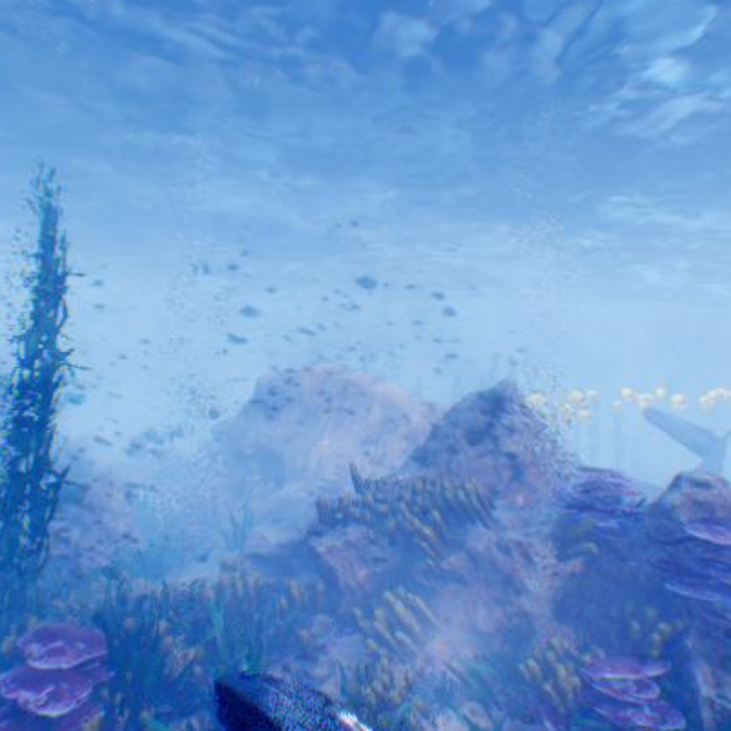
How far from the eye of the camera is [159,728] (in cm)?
630

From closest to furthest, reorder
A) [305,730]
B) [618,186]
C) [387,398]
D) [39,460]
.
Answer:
[305,730] < [39,460] < [387,398] < [618,186]

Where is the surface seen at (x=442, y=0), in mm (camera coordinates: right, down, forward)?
(1604, -7701, 12025)

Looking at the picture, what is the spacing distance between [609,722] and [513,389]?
19.2 feet

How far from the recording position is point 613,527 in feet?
26.8

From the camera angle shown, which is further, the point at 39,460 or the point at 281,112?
the point at 281,112

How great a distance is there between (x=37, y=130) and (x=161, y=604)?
55.5ft

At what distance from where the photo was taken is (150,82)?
51.3 feet

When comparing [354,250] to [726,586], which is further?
[354,250]

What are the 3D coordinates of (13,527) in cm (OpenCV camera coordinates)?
(-474, 217, 788)

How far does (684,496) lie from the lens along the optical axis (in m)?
7.48

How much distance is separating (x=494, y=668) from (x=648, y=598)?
219 centimetres

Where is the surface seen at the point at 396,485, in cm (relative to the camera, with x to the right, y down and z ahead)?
(55, 217, 1073)

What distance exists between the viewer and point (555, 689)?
6743mm

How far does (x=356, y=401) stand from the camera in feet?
63.8

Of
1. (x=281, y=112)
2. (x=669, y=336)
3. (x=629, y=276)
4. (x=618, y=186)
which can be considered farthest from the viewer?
(x=669, y=336)

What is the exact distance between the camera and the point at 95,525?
628 inches

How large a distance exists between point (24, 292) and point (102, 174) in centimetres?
3521

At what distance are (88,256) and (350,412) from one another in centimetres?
2569

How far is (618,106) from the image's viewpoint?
16.1 metres

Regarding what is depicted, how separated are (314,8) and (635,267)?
90.3ft

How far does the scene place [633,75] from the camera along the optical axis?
1455 cm

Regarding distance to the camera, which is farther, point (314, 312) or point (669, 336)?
point (314, 312)
